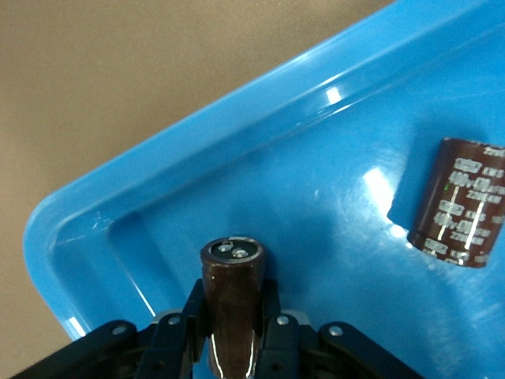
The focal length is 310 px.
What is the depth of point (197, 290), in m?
0.148
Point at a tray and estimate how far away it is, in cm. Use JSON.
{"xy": [309, 162], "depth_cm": 14.0}
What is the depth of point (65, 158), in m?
0.157
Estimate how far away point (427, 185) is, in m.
0.127
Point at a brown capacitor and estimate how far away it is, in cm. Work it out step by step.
Pixel: (461, 211)
Edges: (444, 259), (485, 143)
Size in the image = sqrt((485 - 444)^2 + (259 - 143)^2) = 123 px
Physical size: about 4.5 cm
Depth = focal length * physical size / size in the image = 310 * 4.5 / 123 = 11.3 cm
